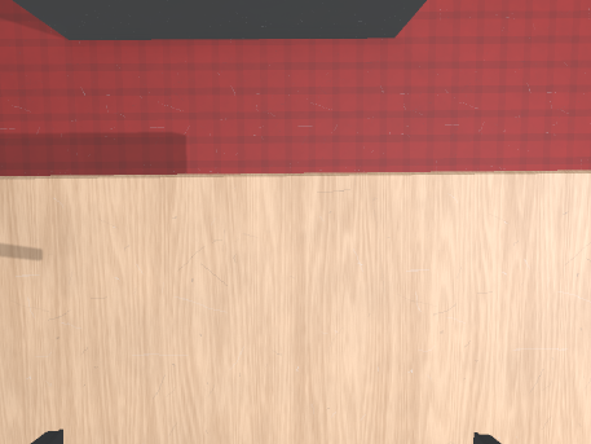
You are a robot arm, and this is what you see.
Question: Let me know the depth of pixel (228, 36).
1. 35.3 inches 2. 16.5 inches
Answer: 1

Question: For this image, determine the depth of pixel (545, 60).
1. 130.6 inches 2. 37.4 inches 3. 69.9 inches
Answer: 2

Question: depth of pixel (314, 364)
1. 5.4 inches 2. 11.9 inches 3. 3.6 inches 4. 8.0 inches
Answer: 2

Question: what depth is pixel (339, 237) at
1. 18.4 inches 2. 7.3 inches 3. 29.1 inches 4. 11.6 inches
Answer: 4

